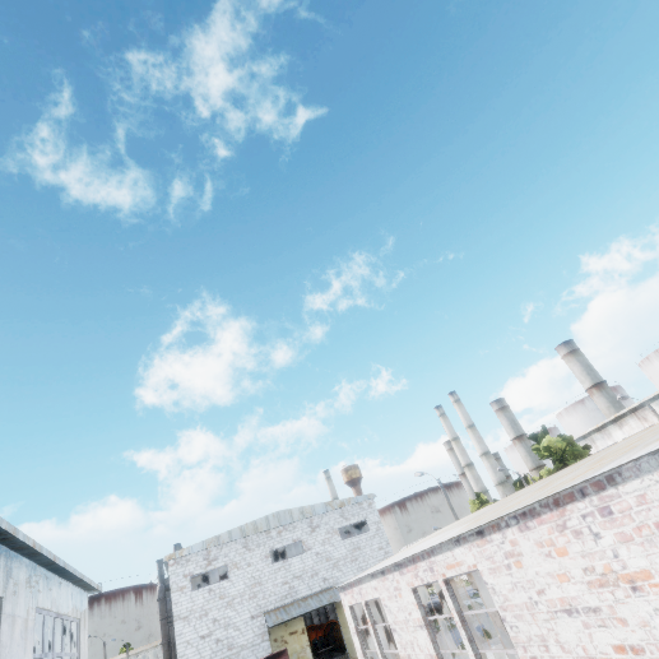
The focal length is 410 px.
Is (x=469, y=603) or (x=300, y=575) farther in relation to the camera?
(x=469, y=603)

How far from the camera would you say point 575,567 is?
6.96 metres

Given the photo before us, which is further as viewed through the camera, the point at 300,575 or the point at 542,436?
the point at 300,575

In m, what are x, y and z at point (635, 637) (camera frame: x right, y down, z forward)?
(4.55, 4.60, 6.17)

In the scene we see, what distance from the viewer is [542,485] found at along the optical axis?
11.1 meters

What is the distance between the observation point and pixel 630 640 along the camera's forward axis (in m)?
6.24

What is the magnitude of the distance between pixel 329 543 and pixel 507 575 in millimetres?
31032

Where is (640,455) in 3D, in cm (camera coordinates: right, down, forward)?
(421, 172, 562)

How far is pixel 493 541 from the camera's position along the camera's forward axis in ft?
28.4

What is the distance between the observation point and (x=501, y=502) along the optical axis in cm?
1348

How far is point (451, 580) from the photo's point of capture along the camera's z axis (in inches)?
416

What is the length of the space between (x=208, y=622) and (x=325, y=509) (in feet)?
40.7

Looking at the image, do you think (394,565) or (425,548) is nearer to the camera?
(425,548)

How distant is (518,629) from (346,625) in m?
29.7

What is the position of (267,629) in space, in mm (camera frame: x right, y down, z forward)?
(-4821, 22941, 31111)

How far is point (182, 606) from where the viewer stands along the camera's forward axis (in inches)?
1204

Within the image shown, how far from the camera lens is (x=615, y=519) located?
625cm

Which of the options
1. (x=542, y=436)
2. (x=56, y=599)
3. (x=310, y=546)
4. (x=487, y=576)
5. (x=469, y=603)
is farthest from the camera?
(x=469, y=603)

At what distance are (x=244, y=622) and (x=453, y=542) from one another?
94.5ft

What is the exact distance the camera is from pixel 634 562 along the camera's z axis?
606 cm

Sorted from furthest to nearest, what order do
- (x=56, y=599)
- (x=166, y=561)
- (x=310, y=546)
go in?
1. (x=310, y=546)
2. (x=166, y=561)
3. (x=56, y=599)

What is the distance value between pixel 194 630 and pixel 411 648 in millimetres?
24917

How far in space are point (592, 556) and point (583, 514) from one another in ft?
2.17
